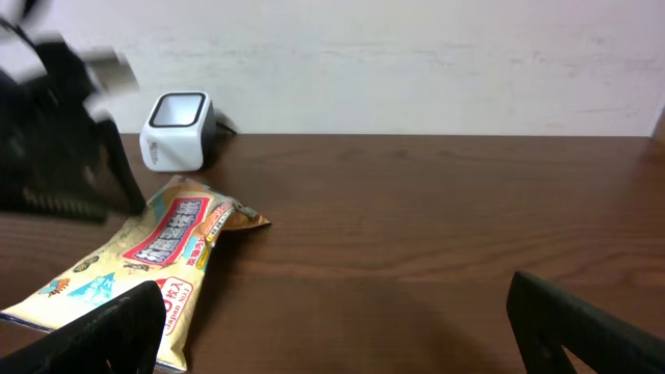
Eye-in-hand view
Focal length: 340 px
<question>Need to know: does aligning with the packet located at (158, 249) require a leftward move of the jaws? Yes or no?</question>
<answer>Yes.</answer>
<question>Going 7 cm along the direction the fingers point: short of the packet located at (158, 249) still? Yes or no?</question>
<answer>Yes.</answer>
